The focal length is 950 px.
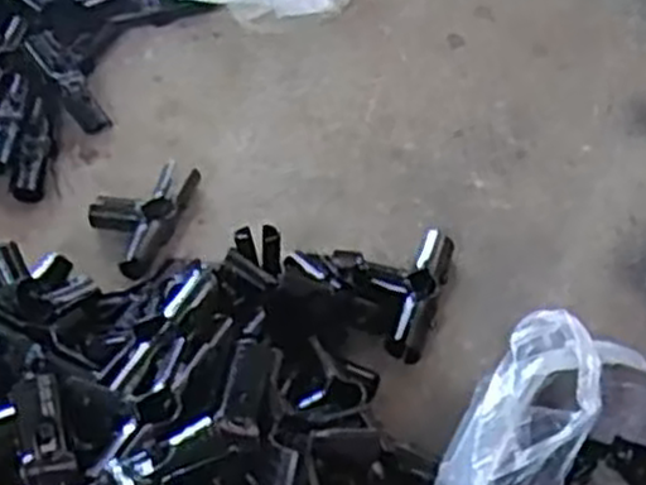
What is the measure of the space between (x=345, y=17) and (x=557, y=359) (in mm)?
617

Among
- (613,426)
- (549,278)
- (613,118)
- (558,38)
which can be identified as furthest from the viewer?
(558,38)

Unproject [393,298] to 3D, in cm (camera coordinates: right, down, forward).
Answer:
(6.6, 5.3, 88.4)

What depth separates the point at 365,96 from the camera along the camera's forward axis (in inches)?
42.50

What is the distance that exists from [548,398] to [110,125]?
23.43 inches

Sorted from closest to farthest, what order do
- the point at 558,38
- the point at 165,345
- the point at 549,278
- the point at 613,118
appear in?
the point at 165,345 < the point at 549,278 < the point at 613,118 < the point at 558,38

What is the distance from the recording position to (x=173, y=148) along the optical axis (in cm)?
104.2

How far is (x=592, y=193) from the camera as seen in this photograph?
3.135 ft

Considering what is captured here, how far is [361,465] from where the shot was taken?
67.4cm

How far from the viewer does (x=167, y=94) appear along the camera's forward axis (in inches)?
43.16

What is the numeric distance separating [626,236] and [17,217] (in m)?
0.620

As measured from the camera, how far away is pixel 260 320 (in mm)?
819

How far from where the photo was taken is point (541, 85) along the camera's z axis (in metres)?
1.092

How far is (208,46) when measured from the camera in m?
1.154

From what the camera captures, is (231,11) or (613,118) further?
(231,11)

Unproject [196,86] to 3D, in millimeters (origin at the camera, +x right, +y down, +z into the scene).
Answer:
(-146, -180, 1102)

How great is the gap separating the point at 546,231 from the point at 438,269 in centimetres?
12.9

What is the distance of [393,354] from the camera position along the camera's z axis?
84.5 cm

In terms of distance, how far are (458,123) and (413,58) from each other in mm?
134

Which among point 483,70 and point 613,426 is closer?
point 613,426

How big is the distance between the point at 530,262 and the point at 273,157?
29.9 cm

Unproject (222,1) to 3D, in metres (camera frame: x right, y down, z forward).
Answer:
(-0.123, -0.294, 1.165)

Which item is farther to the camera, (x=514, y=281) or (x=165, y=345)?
(x=514, y=281)
